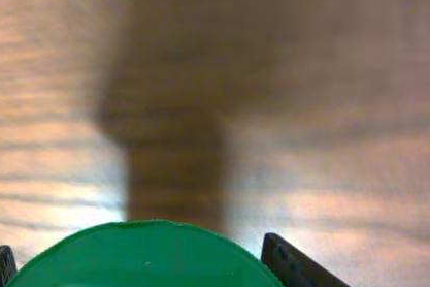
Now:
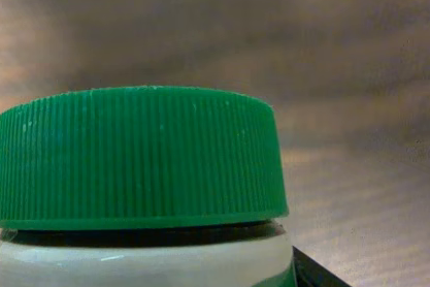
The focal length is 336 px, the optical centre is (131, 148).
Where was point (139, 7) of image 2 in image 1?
[291, 70]
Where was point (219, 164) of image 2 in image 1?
moved
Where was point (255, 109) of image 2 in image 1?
moved
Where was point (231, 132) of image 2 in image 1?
moved
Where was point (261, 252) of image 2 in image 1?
moved
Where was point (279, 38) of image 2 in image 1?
out of view
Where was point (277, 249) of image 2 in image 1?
moved
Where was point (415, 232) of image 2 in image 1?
out of view
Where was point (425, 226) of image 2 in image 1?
out of view
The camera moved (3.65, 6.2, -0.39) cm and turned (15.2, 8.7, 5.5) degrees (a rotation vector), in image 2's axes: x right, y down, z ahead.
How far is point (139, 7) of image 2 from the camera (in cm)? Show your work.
In image 1: (291, 70)
Lens distortion: small
With the camera's turn undone = (291, 70) rotated by (-15.2, -8.7, -5.5) degrees = (225, 151)
Disparity in y = 151 - 7 = 144 px
Pixels from centre = 151 - 148 = 3 px
Depth = (focal length · move down - pixels from centre · move ahead) / disparity = (336 · 6.2 - 3 · (-0.39)) / 144 = (2083.2 - (-1.17)) / 144 = 2084.37 / 144 = 14.5 cm
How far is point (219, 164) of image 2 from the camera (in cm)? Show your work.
In image 1: it moved, so can't triangulate
Depth by eye ≈ 6.2 cm
